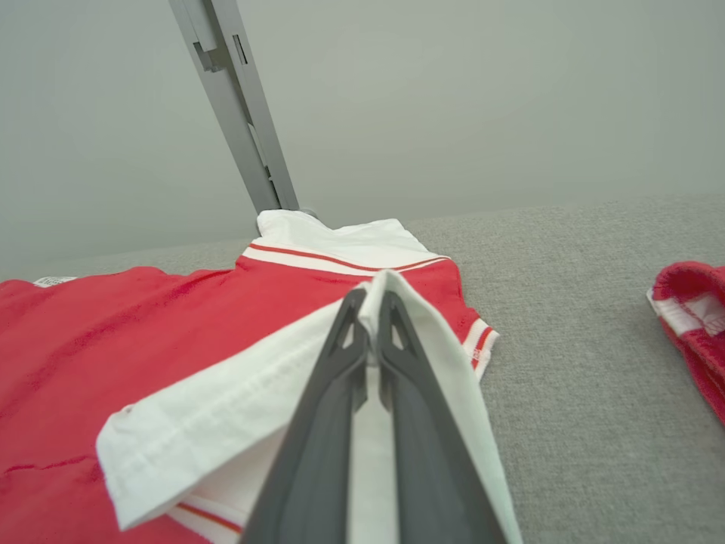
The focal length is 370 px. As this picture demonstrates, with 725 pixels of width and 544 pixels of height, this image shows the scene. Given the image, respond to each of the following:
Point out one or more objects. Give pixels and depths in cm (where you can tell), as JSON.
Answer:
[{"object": "white sleeve", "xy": [216, 409]}, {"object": "garment", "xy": [66, 341], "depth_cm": 23.6}]

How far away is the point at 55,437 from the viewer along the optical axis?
188mm

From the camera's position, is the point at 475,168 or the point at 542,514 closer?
the point at 542,514

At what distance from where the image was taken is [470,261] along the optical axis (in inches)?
10.25

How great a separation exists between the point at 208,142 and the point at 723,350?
0.612 meters

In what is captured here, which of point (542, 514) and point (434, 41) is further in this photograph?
point (434, 41)

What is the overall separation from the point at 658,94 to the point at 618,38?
0.107 metres

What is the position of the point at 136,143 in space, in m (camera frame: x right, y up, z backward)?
(-0.348, 0.199, -0.565)

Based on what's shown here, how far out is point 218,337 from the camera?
0.223m

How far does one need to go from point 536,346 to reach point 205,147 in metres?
0.551

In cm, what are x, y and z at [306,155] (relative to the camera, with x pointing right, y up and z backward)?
(-8.6, 18.1, -58.0)

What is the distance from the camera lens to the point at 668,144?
546mm

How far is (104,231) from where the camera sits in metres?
0.666

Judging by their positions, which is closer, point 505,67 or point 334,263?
point 334,263

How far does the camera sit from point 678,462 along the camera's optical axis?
0.472 ft

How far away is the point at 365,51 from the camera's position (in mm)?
486

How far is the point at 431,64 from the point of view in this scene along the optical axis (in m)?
0.493

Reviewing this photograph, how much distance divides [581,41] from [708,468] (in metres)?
0.519
